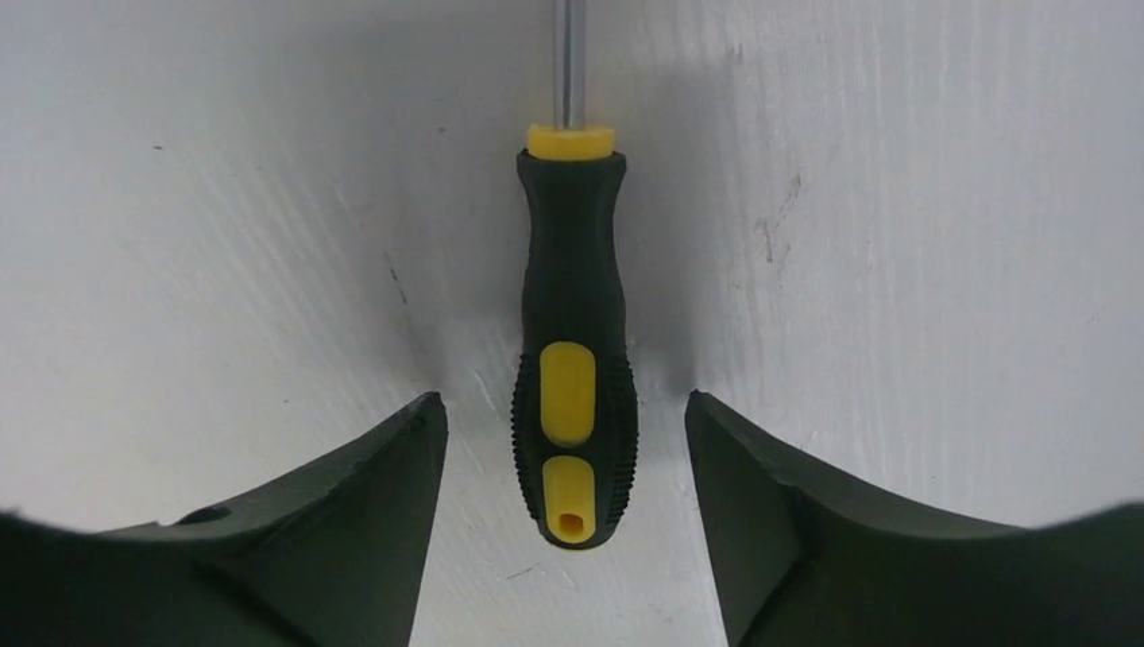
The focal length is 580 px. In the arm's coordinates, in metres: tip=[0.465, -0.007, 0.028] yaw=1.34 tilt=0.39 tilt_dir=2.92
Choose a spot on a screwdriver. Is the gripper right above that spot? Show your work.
Screwdriver: at (572, 364)
Spot straight below the gripper: (567, 398)
Gap right in the image ≈ 0.002 m
Gap up in the image ≈ 0.022 m
Image right, in the arm's axes = (cos(yaw), sin(yaw)) = (cos(1.34), sin(1.34)) = (0.229, 0.973)
Image up, in the arm's axes = (-sin(yaw), cos(yaw)) = (-0.973, 0.229)
Move = gap right × image right + gap up × image up = 0.002 × (0.229, 0.973) + 0.022 × (-0.973, 0.229) = (-0.021, 0.007) m
New position = tip + move = (0.465, -0.007) + (-0.021, 0.007) = (0.444, 0.000) m
Distance to move = √((-0.021)² + 0.007²) = 0.022 m
Lined up (within 0.02 m)? 0.022 ≥ 0.02, so no
